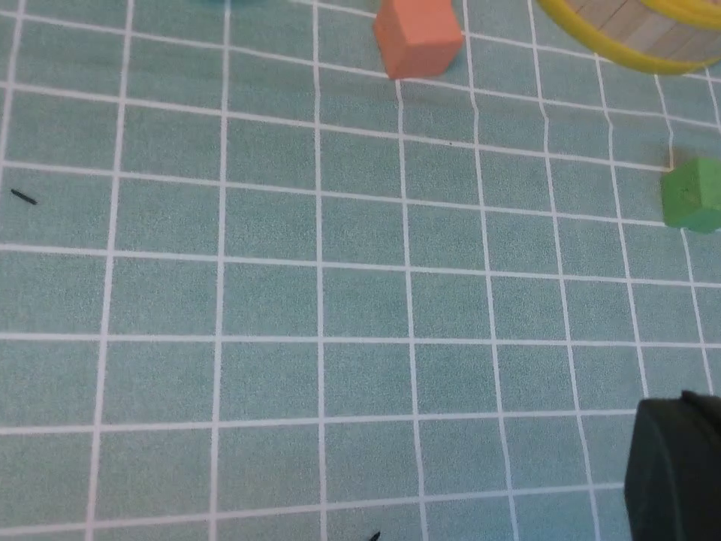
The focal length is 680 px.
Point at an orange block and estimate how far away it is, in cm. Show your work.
Location: (417, 32)
Opposite edges: (376, 39), (463, 39)
Apparent size = 463 − 376 = 87 px
Actual size ≈ 5.0 cm
Depth = focal length × actual size ÷ apparent size = 680 × 5.0 ÷ 87 = 39.1 cm
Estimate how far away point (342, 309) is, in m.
0.341
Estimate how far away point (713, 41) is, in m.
0.444
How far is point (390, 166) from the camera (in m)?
0.374
